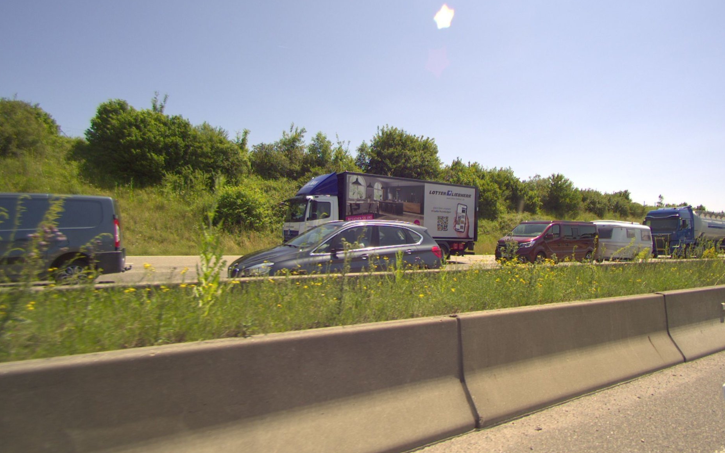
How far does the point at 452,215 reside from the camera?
708 inches

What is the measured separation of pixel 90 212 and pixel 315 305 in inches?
285

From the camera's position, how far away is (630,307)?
4.46m

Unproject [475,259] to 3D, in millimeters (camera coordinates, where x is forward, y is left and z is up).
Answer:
(4505, -1331, -379)

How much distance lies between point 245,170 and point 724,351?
3106 centimetres

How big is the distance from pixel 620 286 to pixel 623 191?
81.8 meters

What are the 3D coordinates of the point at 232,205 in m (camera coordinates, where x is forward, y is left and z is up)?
(25.10, 8.41, 1.32)

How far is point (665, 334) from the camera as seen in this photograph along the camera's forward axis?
4776 mm

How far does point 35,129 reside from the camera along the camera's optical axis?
25411 millimetres

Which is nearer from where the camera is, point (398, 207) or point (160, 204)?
point (398, 207)

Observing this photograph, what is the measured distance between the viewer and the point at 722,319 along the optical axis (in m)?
5.61

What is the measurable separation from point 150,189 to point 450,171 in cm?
2922

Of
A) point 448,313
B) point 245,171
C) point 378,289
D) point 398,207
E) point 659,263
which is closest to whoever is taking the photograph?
point 448,313

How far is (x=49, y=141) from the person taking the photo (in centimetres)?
2695

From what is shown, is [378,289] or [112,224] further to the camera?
[112,224]

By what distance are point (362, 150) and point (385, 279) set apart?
33534mm

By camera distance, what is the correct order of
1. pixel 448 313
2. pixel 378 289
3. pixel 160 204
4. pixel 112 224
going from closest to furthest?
pixel 448 313
pixel 378 289
pixel 112 224
pixel 160 204

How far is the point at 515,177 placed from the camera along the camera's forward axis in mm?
44607

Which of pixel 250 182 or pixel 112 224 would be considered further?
pixel 250 182

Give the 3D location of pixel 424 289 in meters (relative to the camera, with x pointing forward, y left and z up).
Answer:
(3.86, -0.63, -0.61)

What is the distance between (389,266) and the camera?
4.40 m

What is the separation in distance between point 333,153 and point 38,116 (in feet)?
75.9

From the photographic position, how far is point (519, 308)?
140 inches
